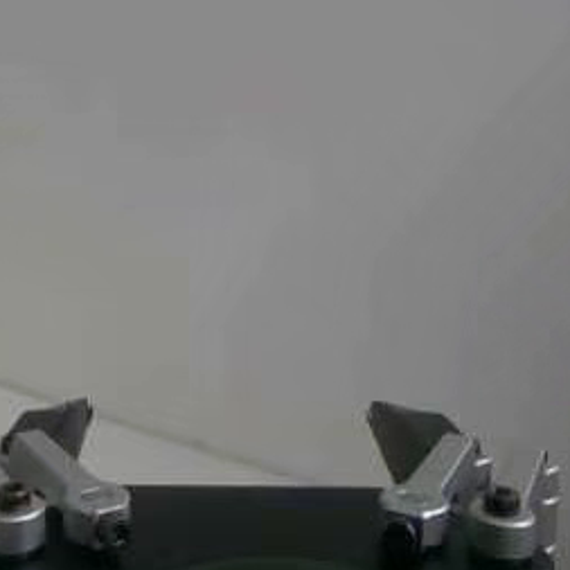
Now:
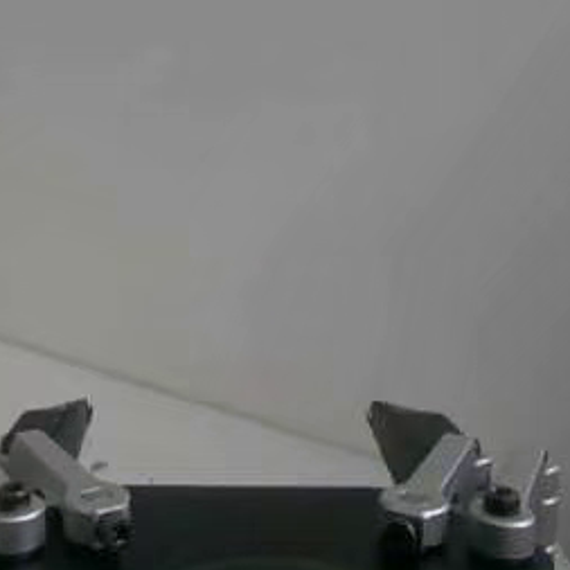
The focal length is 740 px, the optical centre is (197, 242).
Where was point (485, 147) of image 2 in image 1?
[464, 177]
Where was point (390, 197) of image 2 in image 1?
[369, 227]
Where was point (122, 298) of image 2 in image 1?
[93, 330]
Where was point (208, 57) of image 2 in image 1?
[184, 83]
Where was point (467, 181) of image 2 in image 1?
[446, 211]
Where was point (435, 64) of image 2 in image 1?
[414, 93]
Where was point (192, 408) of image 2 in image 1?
[166, 445]
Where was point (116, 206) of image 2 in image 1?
[87, 234]
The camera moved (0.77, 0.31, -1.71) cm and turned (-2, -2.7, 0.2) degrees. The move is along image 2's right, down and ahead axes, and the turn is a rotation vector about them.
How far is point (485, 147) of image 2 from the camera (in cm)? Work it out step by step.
Same point in image 1: (464, 177)
Lens distortion: small
Corrected for the turn = (464, 177) rotated by (2, 2.7, -0.2) degrees = (505, 148)
Parallax in x = 505 - 485 = 20 px
Pixels from centre = 505 - 197 = 308 px
Depth = (focal length · move right - pixels from centre · move ahead) / parallax = (740 · 0.77 - 308 · (-1.71)) / 20 = (569.8 - (-526.68)) / 20 = 1096.48 / 20 = 54.8 cm
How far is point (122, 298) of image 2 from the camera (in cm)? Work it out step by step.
Same point in image 1: (93, 330)
Lens distortion: small
Corrected for the turn = (93, 330) rotated by (2, 2.7, -0.2) degrees = (129, 304)
Parallax in x = 129 - 122 = 7 px, too small to triangulate
Depth by eye ≈ 62.2 cm
